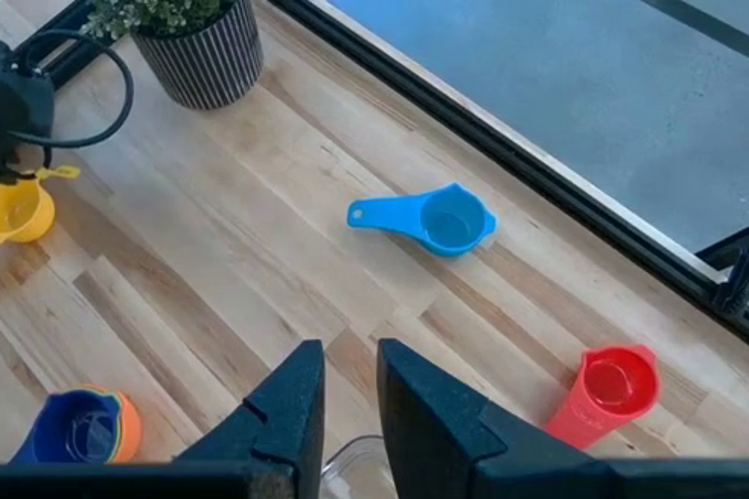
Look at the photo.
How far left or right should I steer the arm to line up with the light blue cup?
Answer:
right by 12.1 cm
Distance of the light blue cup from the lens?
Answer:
48.8 cm
